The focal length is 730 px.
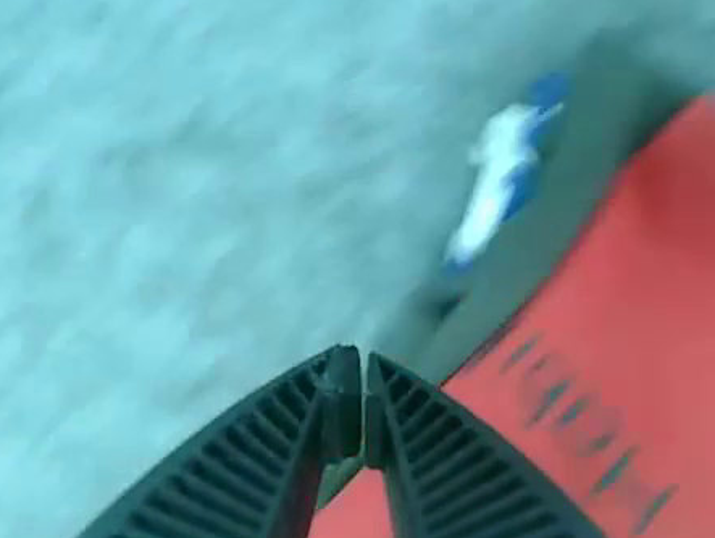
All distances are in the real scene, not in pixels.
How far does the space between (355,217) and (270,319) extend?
0.040m

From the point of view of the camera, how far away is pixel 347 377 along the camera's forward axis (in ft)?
0.413

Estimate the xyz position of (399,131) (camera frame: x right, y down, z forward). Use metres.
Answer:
(0.012, -0.039, 0.207)

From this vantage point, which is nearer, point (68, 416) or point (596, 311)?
point (596, 311)

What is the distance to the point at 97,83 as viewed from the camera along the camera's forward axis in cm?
20.5

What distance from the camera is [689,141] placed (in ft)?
0.555

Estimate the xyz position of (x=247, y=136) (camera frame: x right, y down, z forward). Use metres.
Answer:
(-0.031, -0.037, 0.207)

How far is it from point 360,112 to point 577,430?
0.104 metres

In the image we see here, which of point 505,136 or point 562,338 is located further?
point 505,136

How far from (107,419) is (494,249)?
128 millimetres

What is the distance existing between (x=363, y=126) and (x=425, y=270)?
0.046 meters

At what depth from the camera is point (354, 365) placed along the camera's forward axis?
0.427ft

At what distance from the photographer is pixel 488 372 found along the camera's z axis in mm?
175

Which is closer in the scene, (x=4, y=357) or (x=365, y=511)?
(x=365, y=511)

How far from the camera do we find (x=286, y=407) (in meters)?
0.118

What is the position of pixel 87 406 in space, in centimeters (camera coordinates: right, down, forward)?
(-7.9, 4.1, 22.4)

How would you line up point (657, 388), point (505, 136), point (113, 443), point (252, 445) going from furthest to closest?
point (113, 443)
point (505, 136)
point (657, 388)
point (252, 445)

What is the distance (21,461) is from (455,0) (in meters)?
0.185

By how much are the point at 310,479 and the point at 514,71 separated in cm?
13.6

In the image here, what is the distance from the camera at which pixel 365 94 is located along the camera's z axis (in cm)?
20.5

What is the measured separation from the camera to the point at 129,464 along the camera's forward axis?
228mm

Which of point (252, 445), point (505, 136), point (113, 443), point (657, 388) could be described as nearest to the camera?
point (252, 445)

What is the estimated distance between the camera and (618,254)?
17.2 centimetres
